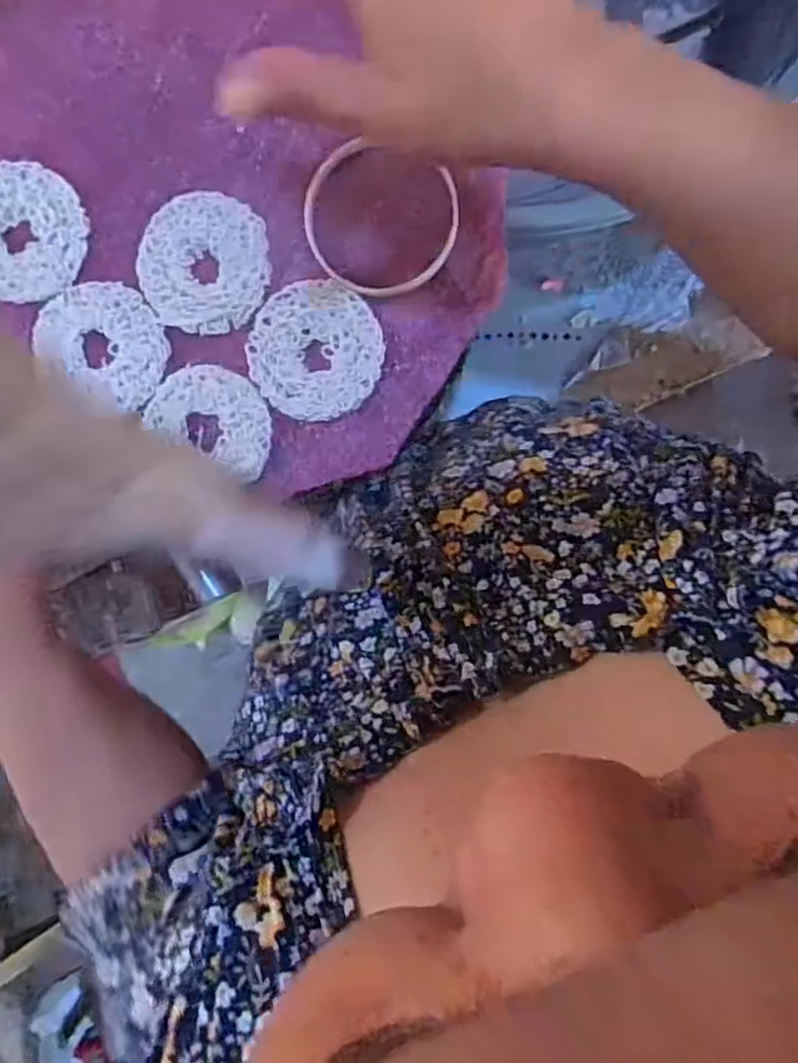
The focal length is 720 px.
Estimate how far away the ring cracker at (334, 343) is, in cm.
43.1
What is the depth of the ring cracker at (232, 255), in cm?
43.3
